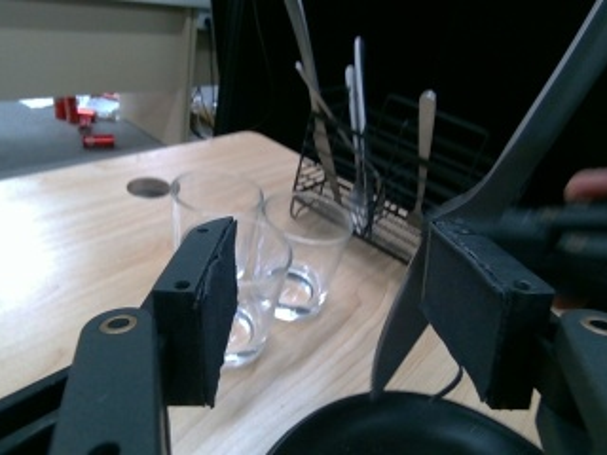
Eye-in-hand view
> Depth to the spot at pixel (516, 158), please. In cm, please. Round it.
about 13 centimetres
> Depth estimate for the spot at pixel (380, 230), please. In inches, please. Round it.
about 19 inches
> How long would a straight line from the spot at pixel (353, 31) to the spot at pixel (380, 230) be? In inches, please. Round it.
about 40 inches
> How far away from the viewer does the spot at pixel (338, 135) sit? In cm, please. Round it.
about 41 centimetres
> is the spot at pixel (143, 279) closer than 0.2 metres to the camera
no
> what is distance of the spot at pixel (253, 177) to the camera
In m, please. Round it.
about 0.55 metres
